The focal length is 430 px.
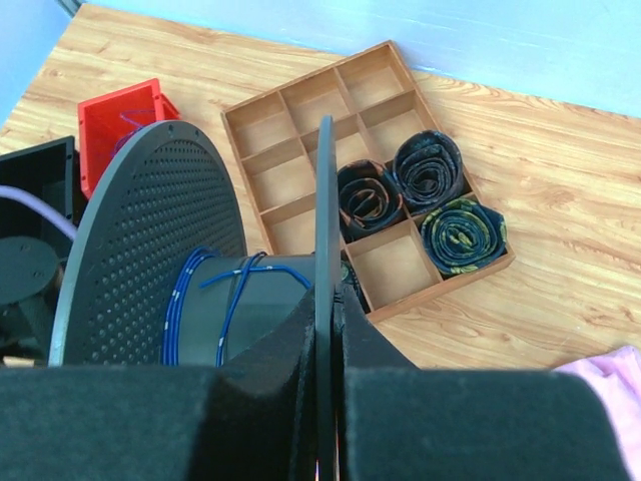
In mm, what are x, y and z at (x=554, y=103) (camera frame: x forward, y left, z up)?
(566, -322, 188)

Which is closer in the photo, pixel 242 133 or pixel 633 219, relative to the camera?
pixel 633 219

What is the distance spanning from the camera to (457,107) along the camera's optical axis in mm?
593

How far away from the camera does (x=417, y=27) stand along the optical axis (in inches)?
21.91

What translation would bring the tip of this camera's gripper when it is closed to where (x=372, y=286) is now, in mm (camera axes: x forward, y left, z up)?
(384, -60, -38)

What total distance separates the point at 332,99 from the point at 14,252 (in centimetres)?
44.2

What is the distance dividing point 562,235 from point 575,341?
0.417ft

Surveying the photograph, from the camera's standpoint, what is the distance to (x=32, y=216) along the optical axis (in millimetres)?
646

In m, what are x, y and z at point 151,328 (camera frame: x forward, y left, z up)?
(0.147, 0.056, -0.029)

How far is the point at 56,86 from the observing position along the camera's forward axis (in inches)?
29.61

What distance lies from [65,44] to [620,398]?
97.8cm

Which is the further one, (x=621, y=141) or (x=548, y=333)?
(x=621, y=141)

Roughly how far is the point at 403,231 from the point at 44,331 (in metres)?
0.375

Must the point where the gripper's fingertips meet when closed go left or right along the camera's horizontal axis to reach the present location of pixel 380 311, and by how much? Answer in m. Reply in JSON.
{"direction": "right", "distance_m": 0.063}

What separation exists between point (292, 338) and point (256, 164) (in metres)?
0.521

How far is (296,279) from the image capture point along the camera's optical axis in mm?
170

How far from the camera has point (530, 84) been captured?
1.854 ft

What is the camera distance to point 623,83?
1.648 feet

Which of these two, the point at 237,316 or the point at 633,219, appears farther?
the point at 633,219

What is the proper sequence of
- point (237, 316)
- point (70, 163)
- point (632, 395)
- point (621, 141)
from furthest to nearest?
point (70, 163) → point (621, 141) → point (632, 395) → point (237, 316)

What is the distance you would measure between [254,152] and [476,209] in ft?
1.056

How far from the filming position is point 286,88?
606mm

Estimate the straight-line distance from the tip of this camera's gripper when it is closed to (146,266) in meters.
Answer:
0.062

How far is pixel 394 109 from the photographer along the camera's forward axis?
590 mm

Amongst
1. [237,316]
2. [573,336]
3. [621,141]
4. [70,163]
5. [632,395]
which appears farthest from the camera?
[70,163]

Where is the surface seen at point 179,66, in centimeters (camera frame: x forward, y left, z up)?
(71.5, 22.8, 28.4)

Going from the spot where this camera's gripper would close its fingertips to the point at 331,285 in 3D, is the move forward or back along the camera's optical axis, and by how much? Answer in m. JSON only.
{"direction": "back", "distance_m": 0.034}
